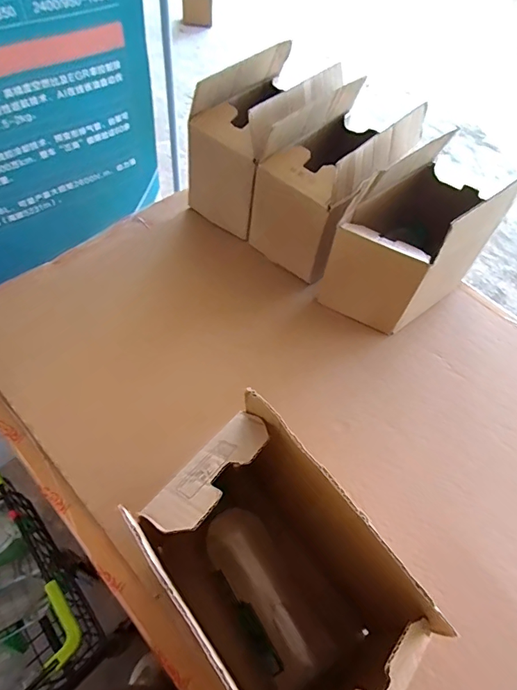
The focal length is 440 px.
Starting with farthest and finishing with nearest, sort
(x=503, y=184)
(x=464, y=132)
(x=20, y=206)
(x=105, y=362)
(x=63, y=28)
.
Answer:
(x=464, y=132), (x=503, y=184), (x=20, y=206), (x=63, y=28), (x=105, y=362)

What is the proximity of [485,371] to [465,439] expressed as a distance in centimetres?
12.0

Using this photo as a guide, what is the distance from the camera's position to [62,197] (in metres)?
0.932

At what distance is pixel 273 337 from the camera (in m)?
0.672

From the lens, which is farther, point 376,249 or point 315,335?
point 315,335

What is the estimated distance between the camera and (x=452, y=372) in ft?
2.120

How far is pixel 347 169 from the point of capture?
0.559 m

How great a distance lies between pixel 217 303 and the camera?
2.243ft

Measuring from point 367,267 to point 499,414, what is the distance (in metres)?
0.275

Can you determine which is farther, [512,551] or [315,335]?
[315,335]

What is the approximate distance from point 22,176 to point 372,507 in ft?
2.790

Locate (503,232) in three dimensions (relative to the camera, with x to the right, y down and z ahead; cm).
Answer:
(110.7, -50.7, 198.3)

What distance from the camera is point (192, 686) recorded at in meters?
0.430

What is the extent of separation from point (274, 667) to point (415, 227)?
0.618 m

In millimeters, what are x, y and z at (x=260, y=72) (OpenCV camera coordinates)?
(3, -433, 698)

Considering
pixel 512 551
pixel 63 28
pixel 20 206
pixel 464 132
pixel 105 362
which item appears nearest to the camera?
pixel 512 551

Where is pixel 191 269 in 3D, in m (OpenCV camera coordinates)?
(-0.109, -0.122, 0.710)

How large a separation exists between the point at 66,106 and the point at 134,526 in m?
0.801

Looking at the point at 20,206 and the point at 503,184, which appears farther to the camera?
the point at 503,184

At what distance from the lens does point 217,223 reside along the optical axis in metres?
0.764

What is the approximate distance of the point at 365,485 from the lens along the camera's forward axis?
554 mm

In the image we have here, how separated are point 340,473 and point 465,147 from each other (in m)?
2.338

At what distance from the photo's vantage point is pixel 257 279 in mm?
721
